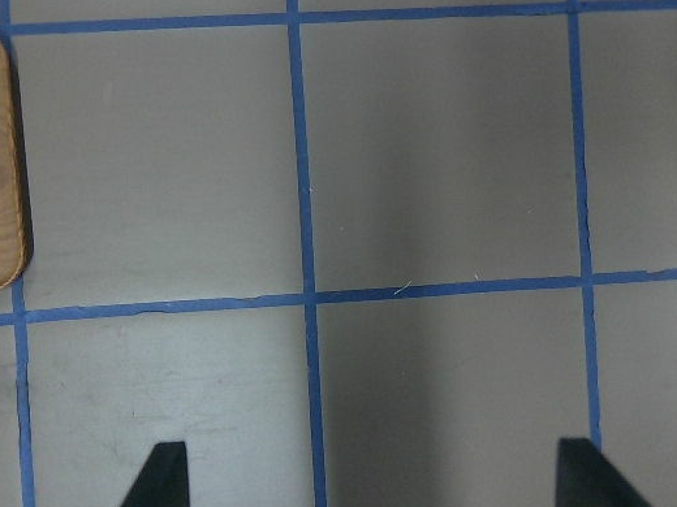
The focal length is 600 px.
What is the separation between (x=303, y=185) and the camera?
0.51 m

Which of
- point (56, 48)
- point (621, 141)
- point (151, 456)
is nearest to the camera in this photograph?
point (151, 456)

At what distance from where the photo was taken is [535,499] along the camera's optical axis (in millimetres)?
533

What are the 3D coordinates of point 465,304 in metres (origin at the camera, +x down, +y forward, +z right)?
(0.044, 0.524, 0.109)

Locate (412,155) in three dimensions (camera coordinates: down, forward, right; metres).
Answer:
(-0.085, 0.519, 0.063)

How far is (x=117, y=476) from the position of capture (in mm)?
505

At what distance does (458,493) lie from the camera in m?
0.53

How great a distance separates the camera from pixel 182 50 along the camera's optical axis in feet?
1.65

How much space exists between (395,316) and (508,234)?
0.12 metres

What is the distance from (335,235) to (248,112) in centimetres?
12.9

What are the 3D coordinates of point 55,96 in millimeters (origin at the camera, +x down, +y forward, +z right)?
(-132, 495, -238)

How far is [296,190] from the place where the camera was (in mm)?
512

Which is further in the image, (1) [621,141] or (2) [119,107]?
(1) [621,141]

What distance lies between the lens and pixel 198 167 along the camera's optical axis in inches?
19.90

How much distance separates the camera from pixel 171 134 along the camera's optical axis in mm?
503

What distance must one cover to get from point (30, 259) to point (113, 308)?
80 millimetres

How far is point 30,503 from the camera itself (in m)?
0.50

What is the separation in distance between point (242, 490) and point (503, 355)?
250 mm

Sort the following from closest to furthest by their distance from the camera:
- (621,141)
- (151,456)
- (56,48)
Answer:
(151,456), (56,48), (621,141)

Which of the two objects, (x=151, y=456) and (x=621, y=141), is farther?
(x=621, y=141)

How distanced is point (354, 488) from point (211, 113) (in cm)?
34.2

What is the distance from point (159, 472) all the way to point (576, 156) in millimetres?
488
